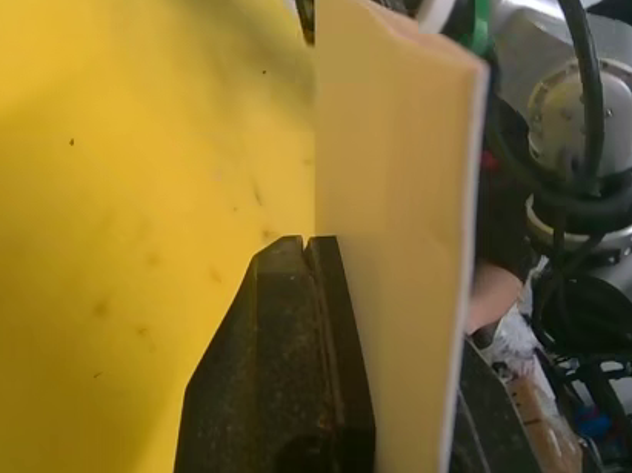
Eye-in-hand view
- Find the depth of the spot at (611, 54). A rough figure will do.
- 281 mm.
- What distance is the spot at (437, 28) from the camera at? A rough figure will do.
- 258 mm.
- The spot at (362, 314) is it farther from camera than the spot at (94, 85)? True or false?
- False.
